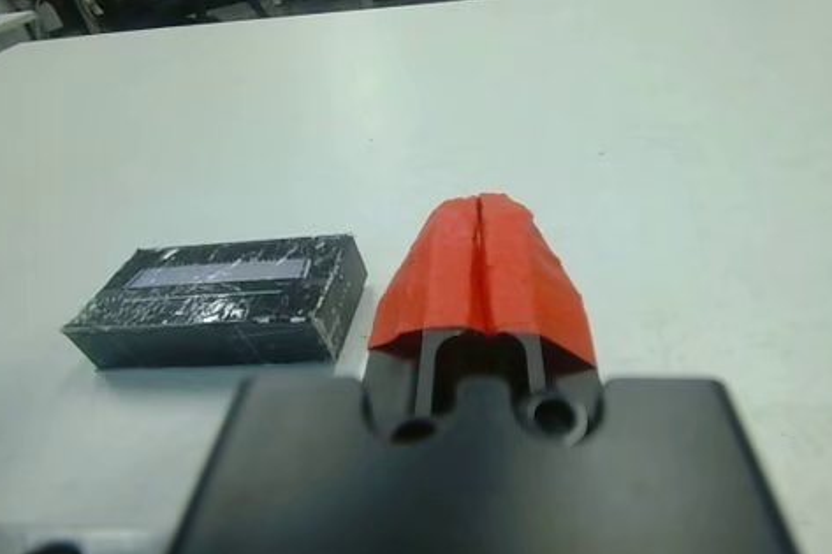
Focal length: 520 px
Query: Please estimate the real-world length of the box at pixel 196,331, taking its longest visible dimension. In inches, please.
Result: 4.7 inches
